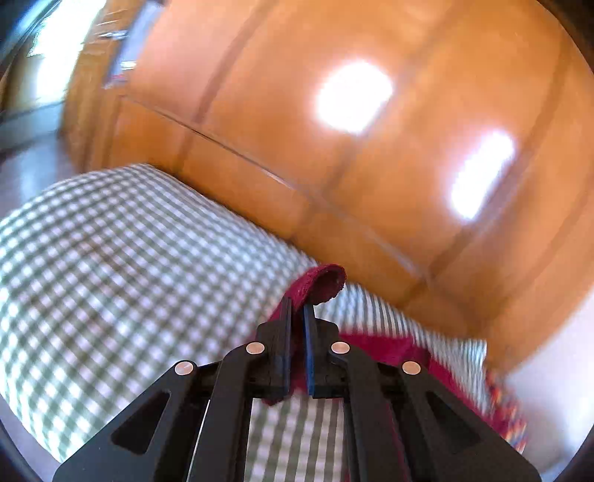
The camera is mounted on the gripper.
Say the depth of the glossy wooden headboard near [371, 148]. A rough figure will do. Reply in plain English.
It's roughly 18 inches from the lens.
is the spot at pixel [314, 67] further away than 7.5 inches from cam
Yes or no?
Yes
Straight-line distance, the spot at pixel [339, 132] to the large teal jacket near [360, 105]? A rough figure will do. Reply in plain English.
There isn't a large teal jacket in this view.
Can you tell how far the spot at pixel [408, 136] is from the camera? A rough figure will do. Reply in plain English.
Its depth is about 17 inches.
